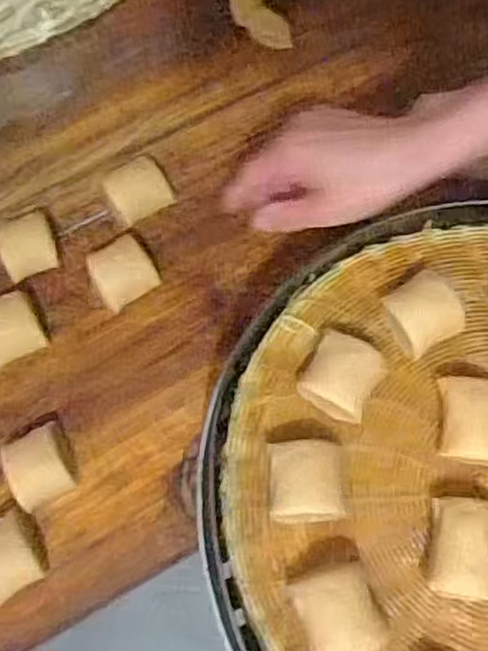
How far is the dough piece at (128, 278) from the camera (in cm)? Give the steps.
Opposite edges: (106, 245), (137, 299)
Actual size ≈ 5.7 cm
Size in the image = √((137 - 106)² + (299 - 245)²) = 62 px
Focal length ≈ 700 px
Distance = focal length × actual size / size in the image = 700 × 5.7 / 62 = 64.4 cm
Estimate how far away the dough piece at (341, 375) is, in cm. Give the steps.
Opposite edges: (362, 339), (324, 411)
Actual size ≈ 6.1 cm
Size in the image = √((362 - 324)² + (411 - 339)²) = 81 px
Distance = focal length × actual size / size in the image = 700 × 6.1 / 81 = 52.7 cm
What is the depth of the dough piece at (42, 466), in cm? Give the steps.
Opposite edges: (7, 484), (71, 449)
Actual size ≈ 6.0 cm
Size in the image = √((71 - 7)² + (484 - 449)²) = 73 px
Distance = focal length × actual size / size in the image = 700 × 6.0 / 73 = 57.5 cm
